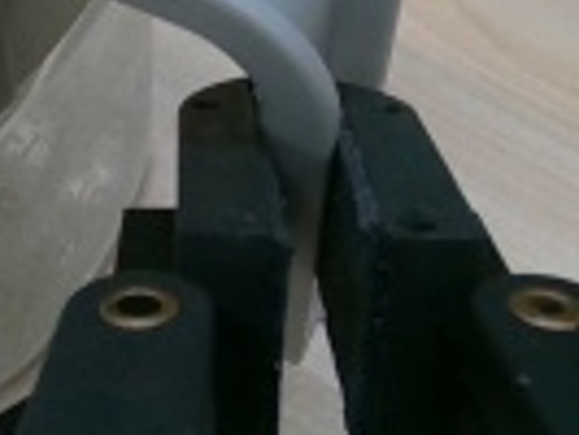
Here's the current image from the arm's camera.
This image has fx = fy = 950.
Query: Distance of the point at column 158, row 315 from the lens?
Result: 7.2 centimeters
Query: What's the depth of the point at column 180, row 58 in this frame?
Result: 18.8 centimeters
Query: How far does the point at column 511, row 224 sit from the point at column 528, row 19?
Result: 5.1 centimeters
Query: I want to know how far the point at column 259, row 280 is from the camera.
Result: 7.9 centimeters
